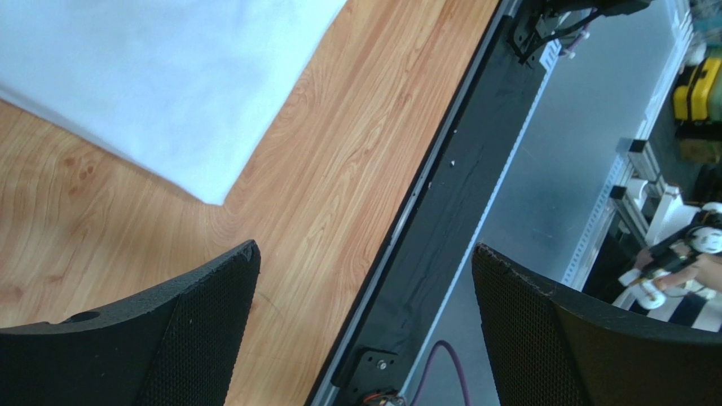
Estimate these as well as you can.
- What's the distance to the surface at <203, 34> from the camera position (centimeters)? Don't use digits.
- Twenty-five centimetres
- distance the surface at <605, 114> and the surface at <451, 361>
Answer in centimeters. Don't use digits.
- Fifty-three centimetres
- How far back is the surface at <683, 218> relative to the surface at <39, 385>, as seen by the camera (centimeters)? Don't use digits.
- Eighty-four centimetres
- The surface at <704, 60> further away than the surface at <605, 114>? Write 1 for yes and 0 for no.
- 1
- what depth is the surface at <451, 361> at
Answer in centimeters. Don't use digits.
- Fifty-five centimetres
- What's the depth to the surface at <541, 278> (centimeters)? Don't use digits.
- Eleven centimetres
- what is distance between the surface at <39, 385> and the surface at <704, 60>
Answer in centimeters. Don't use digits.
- One hundred twenty-six centimetres
